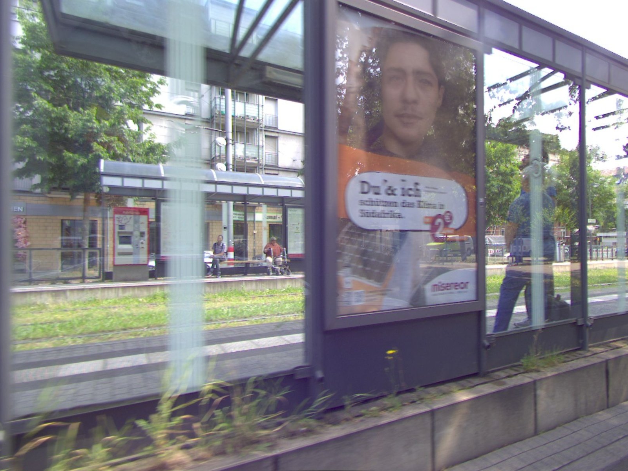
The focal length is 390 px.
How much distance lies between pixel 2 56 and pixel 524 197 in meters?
3.65

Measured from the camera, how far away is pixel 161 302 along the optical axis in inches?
337

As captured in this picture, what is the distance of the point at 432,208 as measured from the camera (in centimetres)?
261

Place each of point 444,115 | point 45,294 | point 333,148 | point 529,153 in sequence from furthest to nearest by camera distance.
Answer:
1. point 45,294
2. point 529,153
3. point 444,115
4. point 333,148

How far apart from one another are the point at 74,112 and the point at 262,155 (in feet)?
92.6

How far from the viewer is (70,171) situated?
5.37ft

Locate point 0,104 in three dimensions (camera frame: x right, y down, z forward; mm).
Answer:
(-1212, -490, 1565)

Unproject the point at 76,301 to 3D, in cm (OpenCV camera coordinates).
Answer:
(-512, 137, 860)

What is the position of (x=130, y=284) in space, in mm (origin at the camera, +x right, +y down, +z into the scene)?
(-4392, 1131, 9507)

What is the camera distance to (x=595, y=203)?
1483 inches

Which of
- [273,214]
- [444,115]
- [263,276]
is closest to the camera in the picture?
[444,115]

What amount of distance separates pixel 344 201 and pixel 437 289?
3.05ft

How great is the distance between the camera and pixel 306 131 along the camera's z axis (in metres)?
2.11

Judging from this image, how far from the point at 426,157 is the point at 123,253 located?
10.4 metres

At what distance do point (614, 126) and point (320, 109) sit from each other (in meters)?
3.42

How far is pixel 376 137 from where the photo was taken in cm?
235

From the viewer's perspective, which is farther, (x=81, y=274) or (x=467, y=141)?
(x=81, y=274)

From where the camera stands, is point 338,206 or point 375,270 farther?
point 375,270

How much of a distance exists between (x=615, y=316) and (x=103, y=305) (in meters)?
8.69

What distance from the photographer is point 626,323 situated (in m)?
3.85

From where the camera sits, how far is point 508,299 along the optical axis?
347 centimetres

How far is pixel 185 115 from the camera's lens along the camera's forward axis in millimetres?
1860

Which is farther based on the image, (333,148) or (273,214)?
(273,214)
